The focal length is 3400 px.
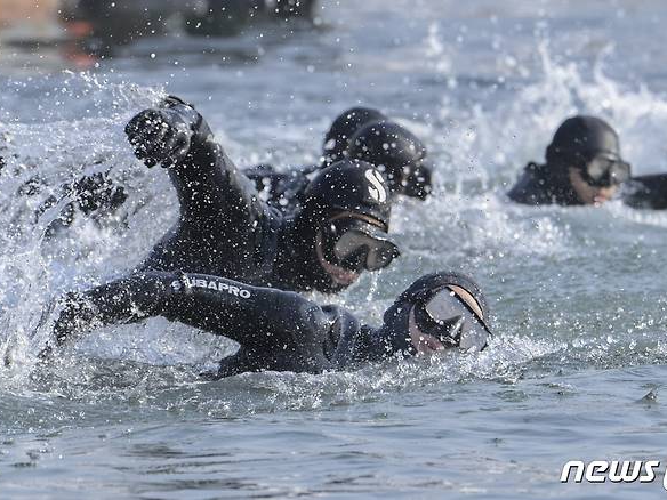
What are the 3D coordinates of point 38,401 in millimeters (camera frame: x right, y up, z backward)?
(-1194, -612, -13761)

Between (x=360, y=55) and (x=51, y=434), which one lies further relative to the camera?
(x=360, y=55)

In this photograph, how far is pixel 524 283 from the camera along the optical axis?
1972 cm

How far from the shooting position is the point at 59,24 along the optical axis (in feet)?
144

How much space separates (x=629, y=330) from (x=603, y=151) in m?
5.94

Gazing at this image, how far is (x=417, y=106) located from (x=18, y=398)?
20.0 m

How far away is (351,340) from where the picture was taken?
14031 millimetres

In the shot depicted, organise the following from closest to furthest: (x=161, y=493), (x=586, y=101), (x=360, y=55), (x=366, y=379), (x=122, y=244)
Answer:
(x=161, y=493), (x=366, y=379), (x=122, y=244), (x=586, y=101), (x=360, y=55)

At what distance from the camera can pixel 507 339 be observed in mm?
16264

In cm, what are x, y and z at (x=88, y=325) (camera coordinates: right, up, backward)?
(-97, -30, -1346)

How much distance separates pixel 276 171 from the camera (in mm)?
20032

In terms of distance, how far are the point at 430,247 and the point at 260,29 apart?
23858 millimetres

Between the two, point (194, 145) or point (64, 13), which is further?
point (64, 13)

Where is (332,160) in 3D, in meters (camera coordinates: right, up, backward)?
(0.00, 0.53, -20.25)

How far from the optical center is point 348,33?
4378cm

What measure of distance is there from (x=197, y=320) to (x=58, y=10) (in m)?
32.2

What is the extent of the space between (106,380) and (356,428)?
5.54ft

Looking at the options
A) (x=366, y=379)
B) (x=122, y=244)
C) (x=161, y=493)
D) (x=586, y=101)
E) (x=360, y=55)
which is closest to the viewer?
(x=161, y=493)

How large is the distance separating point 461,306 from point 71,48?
25.4 meters

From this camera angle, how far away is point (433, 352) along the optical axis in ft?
45.6

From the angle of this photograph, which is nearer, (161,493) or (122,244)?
(161,493)

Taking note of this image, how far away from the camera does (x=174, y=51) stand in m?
40.5

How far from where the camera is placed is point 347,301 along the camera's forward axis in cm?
1872
